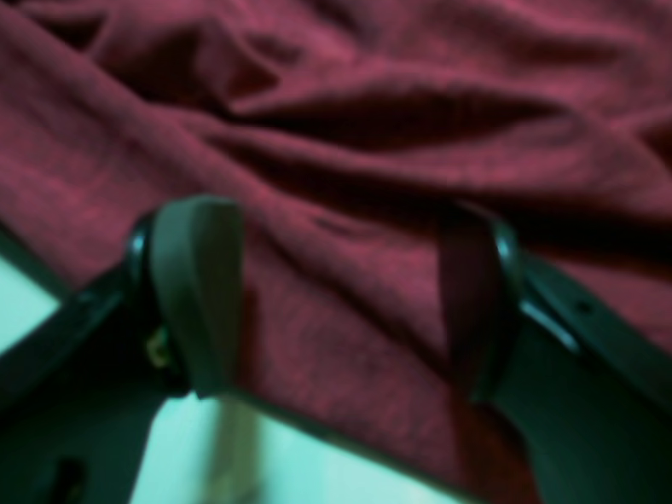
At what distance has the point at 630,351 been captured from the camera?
63mm

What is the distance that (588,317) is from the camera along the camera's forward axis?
0.229 ft

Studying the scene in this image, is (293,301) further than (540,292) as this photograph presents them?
Yes

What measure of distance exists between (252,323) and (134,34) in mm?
85

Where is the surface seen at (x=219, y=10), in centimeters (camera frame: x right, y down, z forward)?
(-3.3, -6.8, 13.5)

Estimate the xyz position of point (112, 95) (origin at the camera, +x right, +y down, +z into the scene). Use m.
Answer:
(-0.059, -0.041, 0.125)

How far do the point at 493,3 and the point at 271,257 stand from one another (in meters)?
0.104

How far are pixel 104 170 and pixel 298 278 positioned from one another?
0.060m

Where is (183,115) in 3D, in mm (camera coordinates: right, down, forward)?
(-41, -37, 128)

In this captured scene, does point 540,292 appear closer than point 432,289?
Yes

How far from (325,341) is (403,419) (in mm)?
27

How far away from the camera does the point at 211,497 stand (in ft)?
0.403

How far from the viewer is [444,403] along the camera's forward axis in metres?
0.113

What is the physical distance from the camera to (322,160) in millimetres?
122

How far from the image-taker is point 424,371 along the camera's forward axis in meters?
0.114

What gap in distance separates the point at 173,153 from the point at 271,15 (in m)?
0.059

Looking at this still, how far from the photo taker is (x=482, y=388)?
0.088 m

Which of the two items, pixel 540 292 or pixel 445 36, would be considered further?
pixel 445 36

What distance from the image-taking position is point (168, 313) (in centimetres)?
8.0

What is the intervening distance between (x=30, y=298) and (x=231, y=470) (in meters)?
0.077

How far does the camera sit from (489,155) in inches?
4.85
